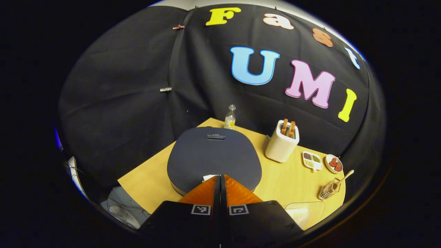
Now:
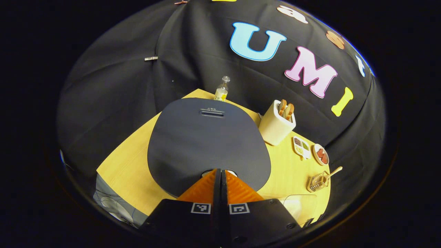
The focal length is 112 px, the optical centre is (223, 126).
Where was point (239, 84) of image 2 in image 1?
[246, 110]
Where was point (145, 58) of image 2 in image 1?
[160, 89]
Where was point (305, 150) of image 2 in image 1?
[316, 162]
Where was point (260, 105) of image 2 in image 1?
[270, 128]
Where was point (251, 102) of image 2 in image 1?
[260, 126]
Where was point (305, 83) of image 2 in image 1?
[306, 97]
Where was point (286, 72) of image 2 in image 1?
[287, 90]
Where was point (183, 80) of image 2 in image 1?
[197, 110]
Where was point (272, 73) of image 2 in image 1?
[273, 94]
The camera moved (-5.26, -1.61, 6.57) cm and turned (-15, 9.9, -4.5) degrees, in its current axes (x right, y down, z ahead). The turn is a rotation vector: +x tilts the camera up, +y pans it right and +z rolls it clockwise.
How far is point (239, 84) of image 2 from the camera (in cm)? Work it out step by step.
In image 1: (246, 110)
Lens distortion: too large to triangulate
Depth ≈ 68.4 cm
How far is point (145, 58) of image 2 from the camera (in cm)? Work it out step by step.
In image 1: (160, 89)
Lens distortion: too large to triangulate
Depth ≈ 48.2 cm
